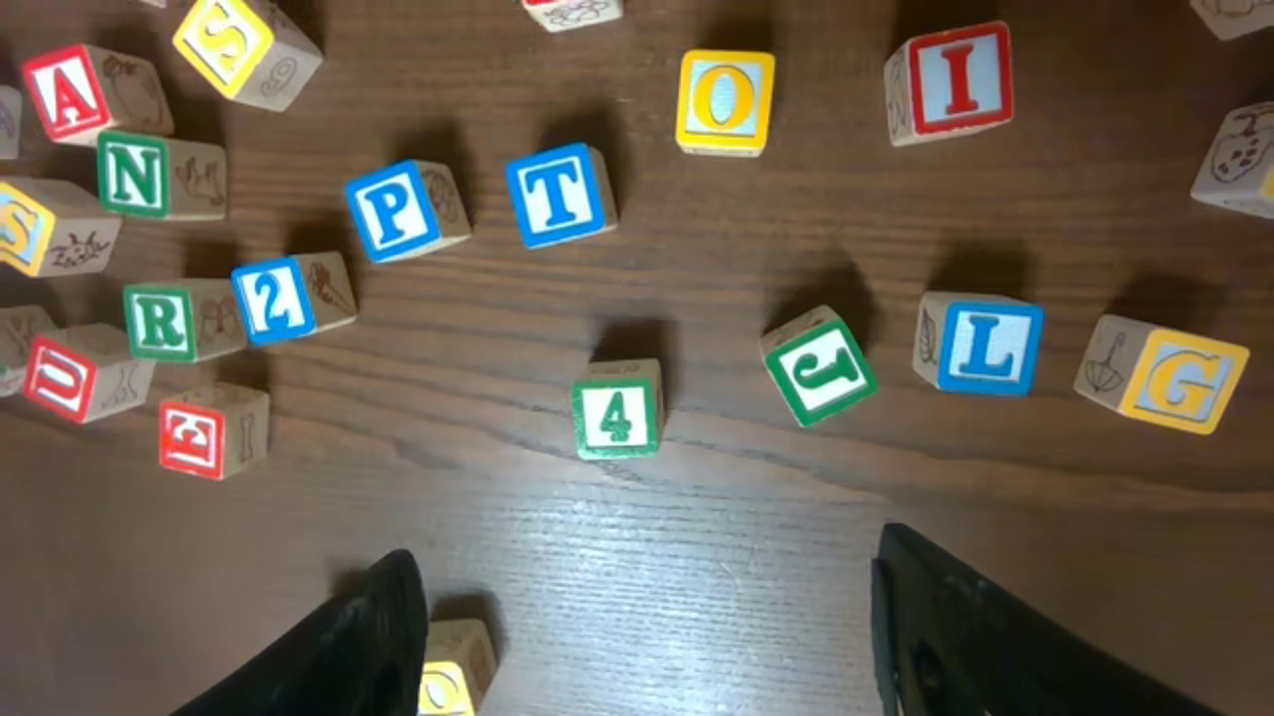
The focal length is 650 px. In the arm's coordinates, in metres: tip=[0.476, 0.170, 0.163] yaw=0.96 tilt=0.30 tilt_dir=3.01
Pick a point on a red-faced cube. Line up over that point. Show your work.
Red-faced cube: at (948, 70)
Where the gripper would land: (692, 374)
Gap right in the image ≈ 0.079 m
Gap up in the image ≈ 0.104 m
Image right, in the arm's axes = (cos(yaw), sin(yaw)) = (cos(0.96), sin(0.96)) = (0.574, 0.819)
Image up, in the arm's axes = (-sin(yaw), cos(yaw)) = (-0.819, 0.574)
Move = gap right × image right + gap up × image up = 0.079 × (0.574, 0.819) + 0.104 × (-0.819, 0.574) = (-0.040, 0.124) m
New position = tip + move = (0.476, 0.170) + (-0.040, 0.124) = (0.436, 0.294) m
Distance to move = √((-0.040)² + 0.124²) = 0.130 m
Lined up to begin with (within 0.02 m)? 0.130 ≥ 0.02, so no
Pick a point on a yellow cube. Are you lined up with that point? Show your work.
Yellow cube: at (727, 78)
Where the gripper would land: (692, 374)
Gap right in the image ≈ 0.011 m
Gap up in the image ≈ 0.104 m
Image right, in the arm's axes = (cos(yaw), sin(yaw)) = (cos(0.96), sin(0.96)) = (0.574, 0.819)
Image up, in the arm's axes = (-sin(yaw), cos(yaw)) = (-0.819, 0.574)
Move = gap right × image right + gap up × image up = 0.011 × (0.574, 0.819) + 0.104 × (-0.819, 0.574) = (-0.079, 0.069) m
New position = tip + move = (0.476, 0.170) + (-0.079, 0.069) = (0.397, 0.239) m
Distance to move = √((-0.079)² + 0.069²) = 0.105 m
Lined up (within 0.02 m)? 0.105 ≥ 0.02, so no
